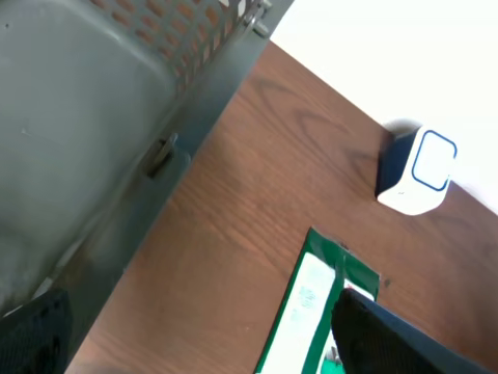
How much up or down, in tool terms, separates the jaws' aim from the package? Roughly is fine.

301 mm down.

Is the package left or right of the gripper, and by how much? Roughly is fine.

126 mm right.

how far is the package in front of gripper along the direction its pointing
Roughly is fine.

218 mm.

